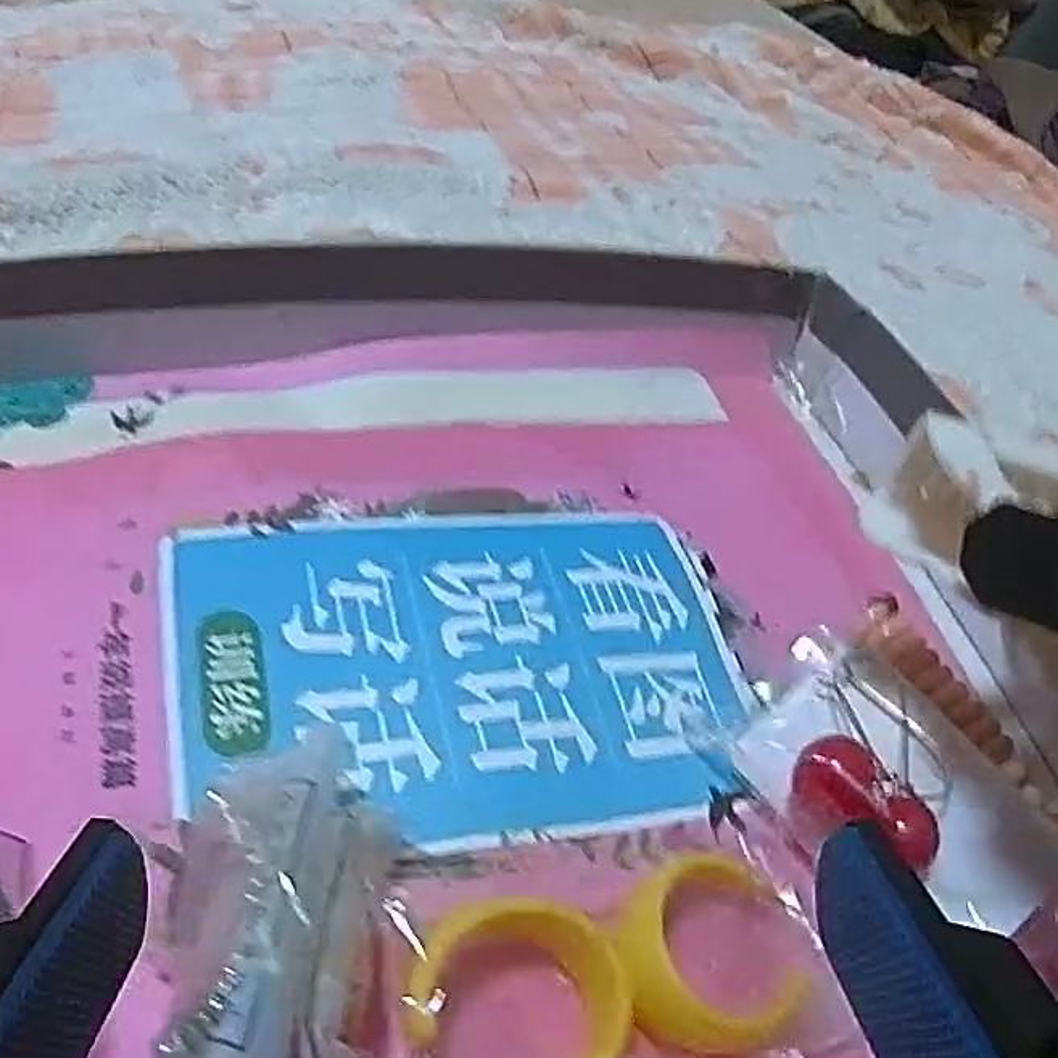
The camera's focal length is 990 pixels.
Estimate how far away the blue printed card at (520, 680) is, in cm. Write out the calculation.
True size ≈ 12.3 cm
Edge pixels: (167, 692), (737, 673)
Apparent size = √((737 − 167)² + (692 − 673)²) = 570 px
Distance = focal length × true size ÷ apparent size = 990 × 12.3 ÷ 570 = 21.4 cm
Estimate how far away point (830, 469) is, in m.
0.283
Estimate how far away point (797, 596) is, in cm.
24.1
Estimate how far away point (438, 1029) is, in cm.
15.1
